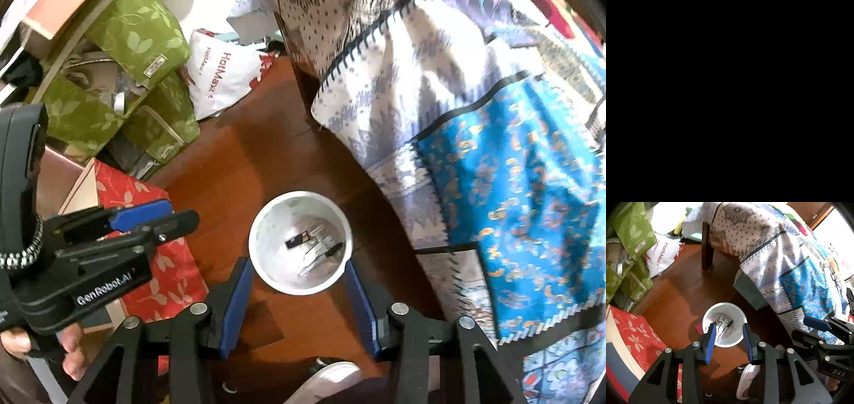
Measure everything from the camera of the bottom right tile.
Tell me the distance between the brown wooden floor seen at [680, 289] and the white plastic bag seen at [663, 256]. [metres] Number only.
0.267
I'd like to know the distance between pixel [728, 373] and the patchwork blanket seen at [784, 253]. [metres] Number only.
0.664
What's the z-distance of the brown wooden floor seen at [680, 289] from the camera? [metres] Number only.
0.550
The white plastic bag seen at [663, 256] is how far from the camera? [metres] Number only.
0.464
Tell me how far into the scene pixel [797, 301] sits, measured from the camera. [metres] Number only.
0.246
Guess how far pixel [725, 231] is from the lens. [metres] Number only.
0.247
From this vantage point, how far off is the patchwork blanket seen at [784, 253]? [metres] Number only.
0.214
